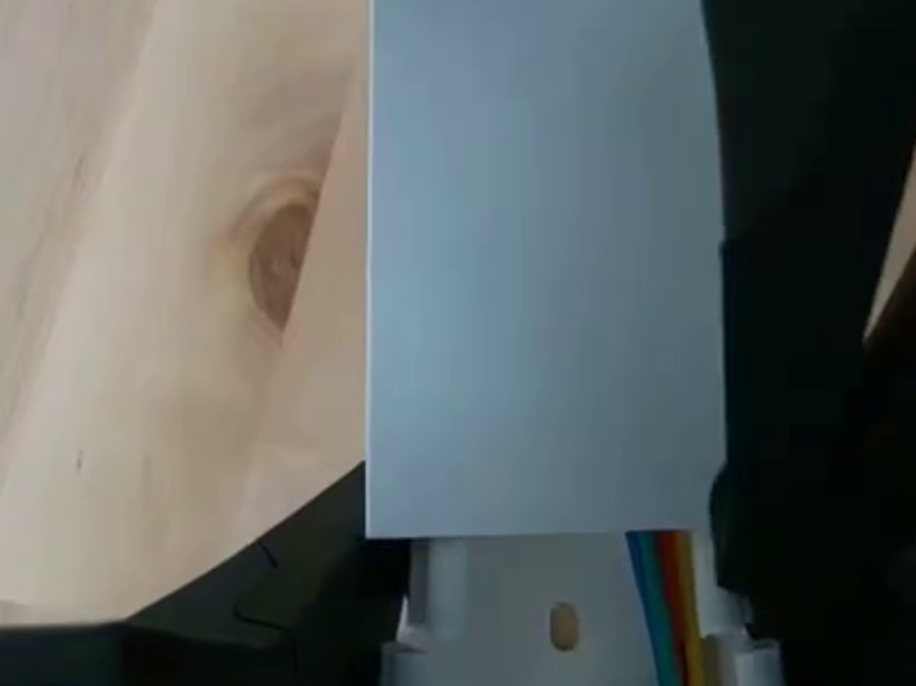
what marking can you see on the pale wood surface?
a dark brown knot
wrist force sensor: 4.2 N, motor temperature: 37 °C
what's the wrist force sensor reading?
4.2 N
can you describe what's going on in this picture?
the camera is looking down at a pale wooden surface with a curved edge, with a flat, plain whitish-blue panel covering much of the middle of the view. below the panel there's a light-coloured part with an oval hole and a strip of coloured bands beside it. the right side and the bottom left are mostly dark.
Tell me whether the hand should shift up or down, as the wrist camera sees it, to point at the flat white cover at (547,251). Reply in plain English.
Up, as the camera sees it.
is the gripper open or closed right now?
i can't tell, since no clear pair of fingers or jaws is visible.
